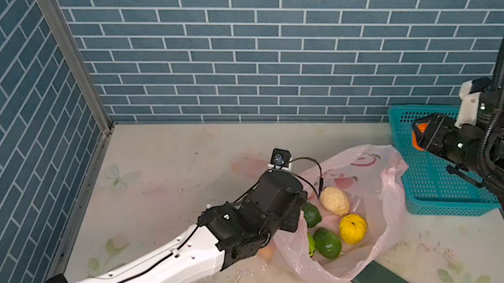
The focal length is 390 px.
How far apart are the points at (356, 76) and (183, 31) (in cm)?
50.8
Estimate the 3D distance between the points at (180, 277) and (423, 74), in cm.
94.6
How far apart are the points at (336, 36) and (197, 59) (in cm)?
39.2
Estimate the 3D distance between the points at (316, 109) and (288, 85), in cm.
13.9
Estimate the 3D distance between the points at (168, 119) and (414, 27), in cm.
79.2
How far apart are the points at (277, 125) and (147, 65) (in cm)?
43.7
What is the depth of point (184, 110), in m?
1.251
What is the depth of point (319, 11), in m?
0.989
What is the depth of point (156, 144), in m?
1.206
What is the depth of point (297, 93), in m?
1.194
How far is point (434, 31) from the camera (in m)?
1.029
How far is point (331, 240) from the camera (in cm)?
92.1
